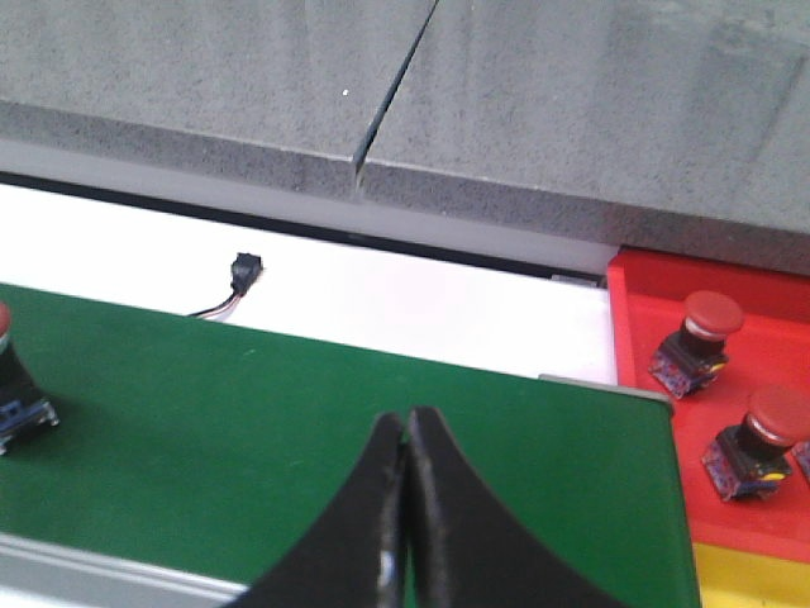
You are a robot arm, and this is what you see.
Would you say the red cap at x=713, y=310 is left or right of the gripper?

Right, no doubt.

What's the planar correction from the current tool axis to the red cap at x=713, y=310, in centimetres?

The gripper should go 19.9 cm right and 8.6 cm down.

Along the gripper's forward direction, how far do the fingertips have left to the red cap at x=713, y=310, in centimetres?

Roughly 28.3 cm.

